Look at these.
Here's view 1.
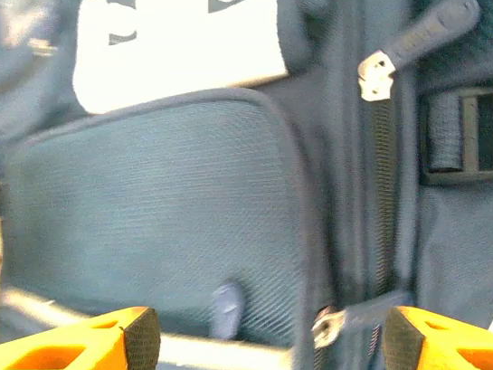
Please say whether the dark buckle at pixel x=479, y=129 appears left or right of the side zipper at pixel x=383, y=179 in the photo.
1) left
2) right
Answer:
2
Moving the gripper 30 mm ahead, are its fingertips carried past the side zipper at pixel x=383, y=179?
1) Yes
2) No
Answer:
2
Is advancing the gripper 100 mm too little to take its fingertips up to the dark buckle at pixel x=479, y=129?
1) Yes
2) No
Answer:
2
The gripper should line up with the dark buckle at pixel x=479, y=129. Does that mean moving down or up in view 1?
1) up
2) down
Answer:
1
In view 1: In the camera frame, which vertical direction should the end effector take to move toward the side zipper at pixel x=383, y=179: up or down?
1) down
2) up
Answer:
2
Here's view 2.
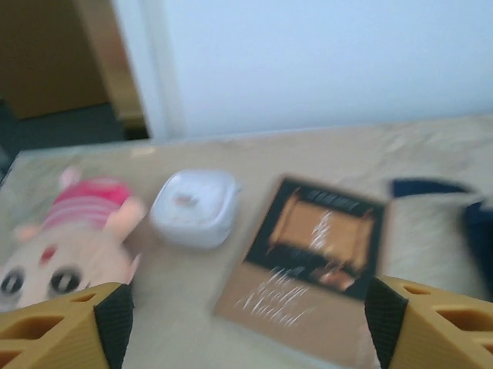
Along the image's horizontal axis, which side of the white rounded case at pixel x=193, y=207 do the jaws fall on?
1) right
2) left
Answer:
1
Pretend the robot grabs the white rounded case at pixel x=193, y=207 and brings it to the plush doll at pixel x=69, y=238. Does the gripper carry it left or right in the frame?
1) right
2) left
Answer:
2
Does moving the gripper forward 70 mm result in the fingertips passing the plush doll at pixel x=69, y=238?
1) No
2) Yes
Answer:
1
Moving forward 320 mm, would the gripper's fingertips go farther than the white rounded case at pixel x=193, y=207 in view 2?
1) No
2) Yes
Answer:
2
